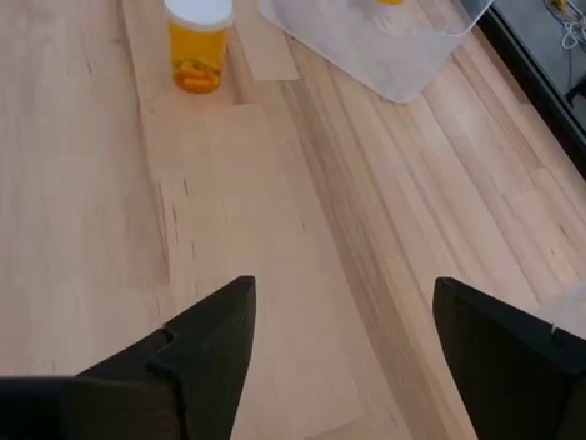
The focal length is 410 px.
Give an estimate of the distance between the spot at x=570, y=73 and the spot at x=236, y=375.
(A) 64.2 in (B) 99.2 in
B
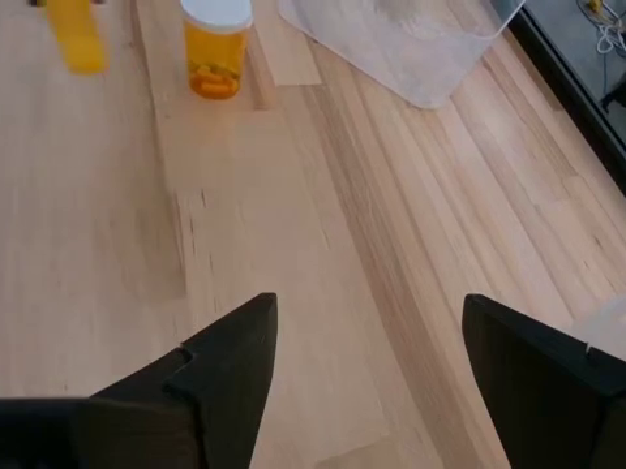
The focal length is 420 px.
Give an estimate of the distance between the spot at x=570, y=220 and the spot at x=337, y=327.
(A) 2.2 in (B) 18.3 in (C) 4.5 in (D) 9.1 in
D
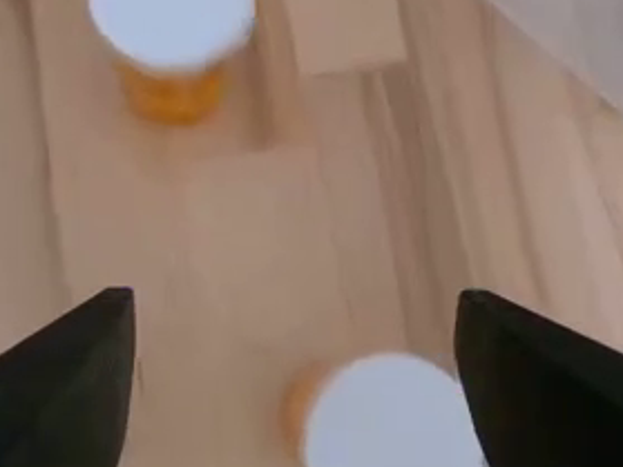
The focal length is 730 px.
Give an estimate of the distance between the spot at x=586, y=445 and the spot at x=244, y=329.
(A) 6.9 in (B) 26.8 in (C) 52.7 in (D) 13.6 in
A
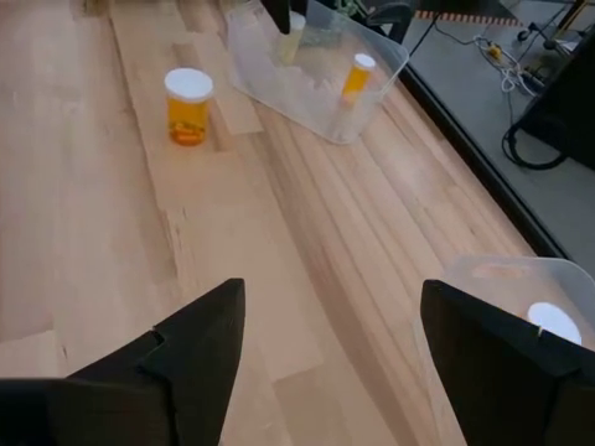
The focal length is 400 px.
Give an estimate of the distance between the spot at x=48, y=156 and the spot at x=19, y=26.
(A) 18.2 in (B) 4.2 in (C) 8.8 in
C
